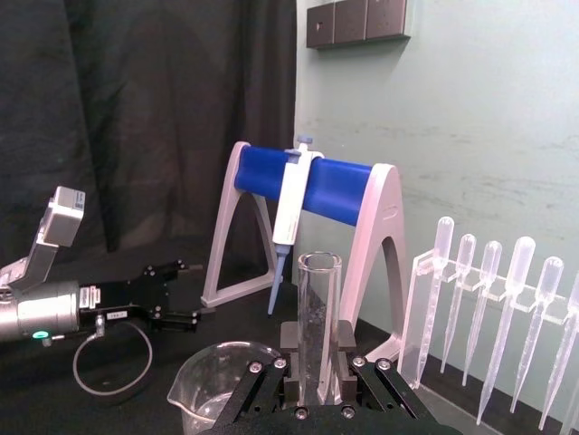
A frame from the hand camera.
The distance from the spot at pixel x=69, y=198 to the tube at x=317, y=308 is 29.1 centimeters.
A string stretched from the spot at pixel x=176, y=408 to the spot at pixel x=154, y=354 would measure 10.8 centimeters.
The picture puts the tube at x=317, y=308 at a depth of 13.7 centimeters.
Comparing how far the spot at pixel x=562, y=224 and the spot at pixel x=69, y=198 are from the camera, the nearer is the spot at pixel x=69, y=198.
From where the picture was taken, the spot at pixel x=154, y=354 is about 49.8 centimeters away.
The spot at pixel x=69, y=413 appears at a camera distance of 40.0 centimeters.
